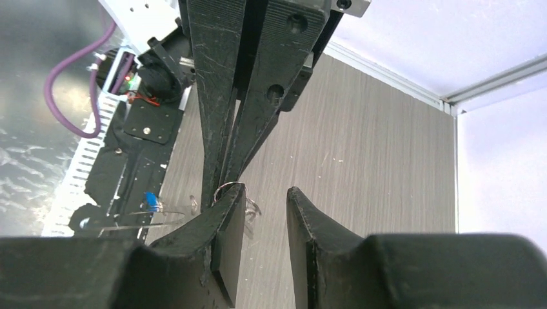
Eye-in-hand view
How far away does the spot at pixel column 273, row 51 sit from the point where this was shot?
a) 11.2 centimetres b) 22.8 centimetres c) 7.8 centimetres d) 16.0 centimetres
a
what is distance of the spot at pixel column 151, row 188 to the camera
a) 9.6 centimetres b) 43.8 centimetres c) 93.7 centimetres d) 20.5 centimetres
b
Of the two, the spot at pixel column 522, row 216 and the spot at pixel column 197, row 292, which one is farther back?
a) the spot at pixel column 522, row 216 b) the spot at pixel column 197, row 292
a
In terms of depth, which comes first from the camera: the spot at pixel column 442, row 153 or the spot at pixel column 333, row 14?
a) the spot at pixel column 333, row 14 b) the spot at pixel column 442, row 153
a
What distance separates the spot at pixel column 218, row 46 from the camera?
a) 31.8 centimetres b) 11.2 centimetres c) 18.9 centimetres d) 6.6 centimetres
b
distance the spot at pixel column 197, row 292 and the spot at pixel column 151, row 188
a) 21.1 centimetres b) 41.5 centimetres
b
